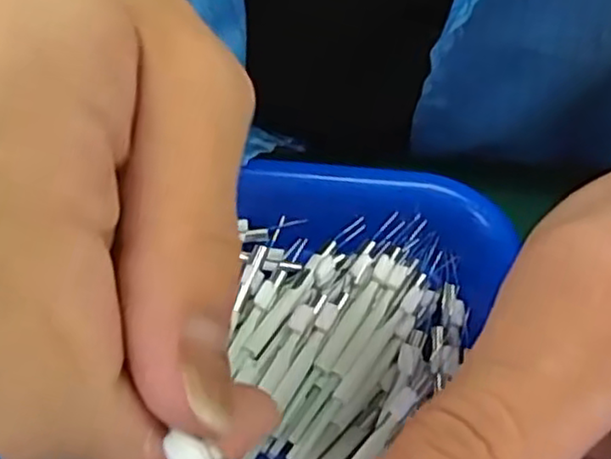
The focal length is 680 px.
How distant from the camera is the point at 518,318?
0.105 m

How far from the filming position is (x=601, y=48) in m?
0.201

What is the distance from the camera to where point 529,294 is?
107 millimetres

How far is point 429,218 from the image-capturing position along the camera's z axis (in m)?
0.223

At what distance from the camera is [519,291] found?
0.109m

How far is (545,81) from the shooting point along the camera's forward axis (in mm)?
218

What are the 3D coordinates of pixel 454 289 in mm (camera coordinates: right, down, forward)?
(46, 19, 215)

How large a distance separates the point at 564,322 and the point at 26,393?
0.254 ft

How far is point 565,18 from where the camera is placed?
0.654ft

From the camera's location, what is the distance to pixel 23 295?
9.1 cm

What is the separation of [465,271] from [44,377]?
152mm

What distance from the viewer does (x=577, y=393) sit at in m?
0.098

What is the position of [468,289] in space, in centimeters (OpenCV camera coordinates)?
(5.0, 1.9, 21.4)

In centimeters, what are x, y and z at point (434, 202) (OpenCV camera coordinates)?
(4.1, -0.9, 22.4)
